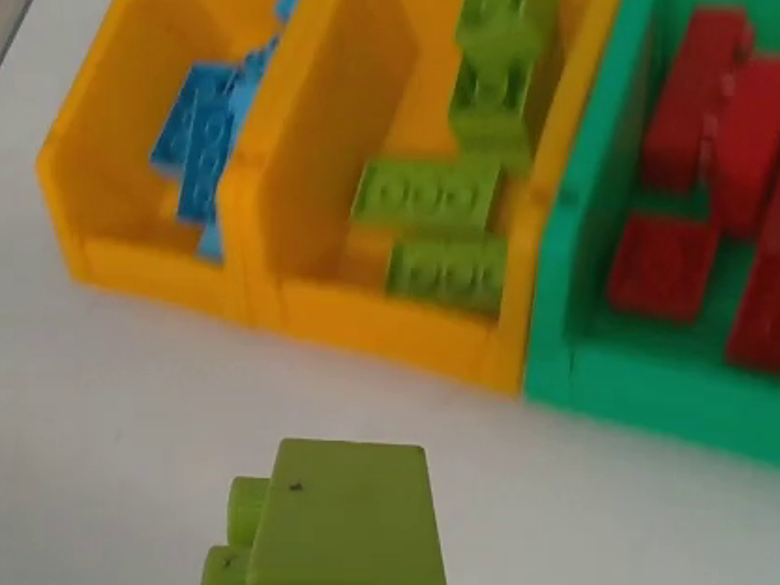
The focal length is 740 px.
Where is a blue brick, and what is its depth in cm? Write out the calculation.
Pixel: (210, 120)
Edges: (194, 222), (218, 99)
Apparent span = sqrt((218 - 194)^2 + (222 - 99)^2) = 125 px
Actual span ≈ 6.5 cm
Depth = focal length * actual span / apparent span = 740 * 6.5 / 125 = 38.5 cm
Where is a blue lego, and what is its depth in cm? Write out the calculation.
Pixel: (210, 79)
Edges: (164, 173), (218, 64)
Apparent span = sqrt((218 - 164)^2 + (173 - 64)^2) = 122 px
Actual span ≈ 6.7 cm
Depth = focal length * actual span / apparent span = 740 * 6.7 / 122 = 40.6 cm
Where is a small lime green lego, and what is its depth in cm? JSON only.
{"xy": [432, 192], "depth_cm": 33.5}
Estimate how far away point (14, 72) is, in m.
0.514
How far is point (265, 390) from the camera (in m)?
0.353
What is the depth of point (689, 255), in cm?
26.7
